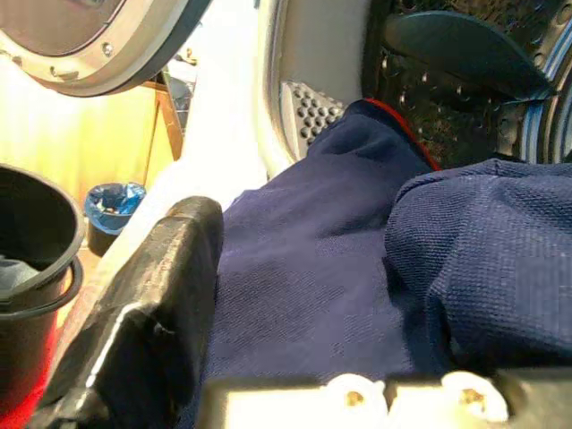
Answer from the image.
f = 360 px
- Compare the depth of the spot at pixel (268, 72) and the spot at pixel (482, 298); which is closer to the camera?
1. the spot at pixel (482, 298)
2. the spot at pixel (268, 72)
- 1
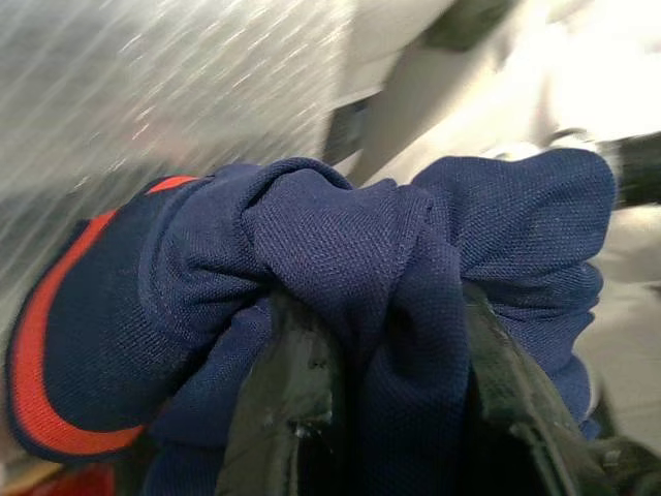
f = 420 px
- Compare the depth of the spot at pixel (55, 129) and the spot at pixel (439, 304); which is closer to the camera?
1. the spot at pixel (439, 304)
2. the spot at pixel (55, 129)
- 1
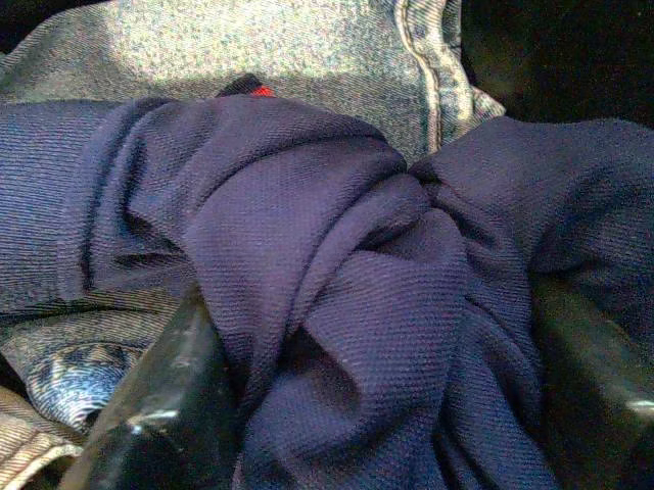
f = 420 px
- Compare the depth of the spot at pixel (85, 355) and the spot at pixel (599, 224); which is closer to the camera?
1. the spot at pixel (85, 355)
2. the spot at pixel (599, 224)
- 2
